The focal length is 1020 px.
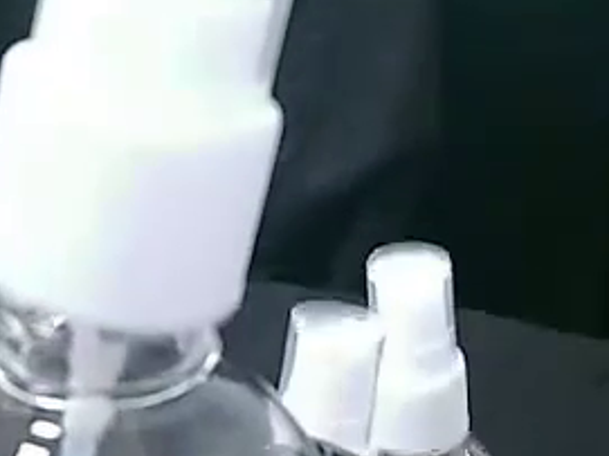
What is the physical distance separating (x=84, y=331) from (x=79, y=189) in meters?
0.014

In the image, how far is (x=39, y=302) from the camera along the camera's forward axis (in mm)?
88

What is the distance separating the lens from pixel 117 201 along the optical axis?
0.084m

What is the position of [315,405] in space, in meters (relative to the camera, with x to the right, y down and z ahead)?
(0.002, 0.036, 0.207)

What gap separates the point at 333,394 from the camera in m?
0.206

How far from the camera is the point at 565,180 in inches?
26.93

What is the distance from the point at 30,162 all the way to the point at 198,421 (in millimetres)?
31

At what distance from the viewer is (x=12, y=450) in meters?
0.095

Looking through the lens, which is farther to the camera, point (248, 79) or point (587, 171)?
point (587, 171)

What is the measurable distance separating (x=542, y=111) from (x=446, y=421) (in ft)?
1.483

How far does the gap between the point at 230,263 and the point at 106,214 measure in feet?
0.043

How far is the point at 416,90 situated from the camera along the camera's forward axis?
60.7 cm

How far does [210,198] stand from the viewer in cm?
8.7

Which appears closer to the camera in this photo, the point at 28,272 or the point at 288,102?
the point at 28,272

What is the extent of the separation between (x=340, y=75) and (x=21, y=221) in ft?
1.706

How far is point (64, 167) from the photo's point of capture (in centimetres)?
8.4

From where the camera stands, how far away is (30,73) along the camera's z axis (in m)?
0.086

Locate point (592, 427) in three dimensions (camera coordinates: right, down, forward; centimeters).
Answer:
(10.3, 7.3, 38.0)

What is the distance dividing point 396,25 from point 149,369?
0.518 m

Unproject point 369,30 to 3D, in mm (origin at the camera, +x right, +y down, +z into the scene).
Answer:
(36, -111, 591)
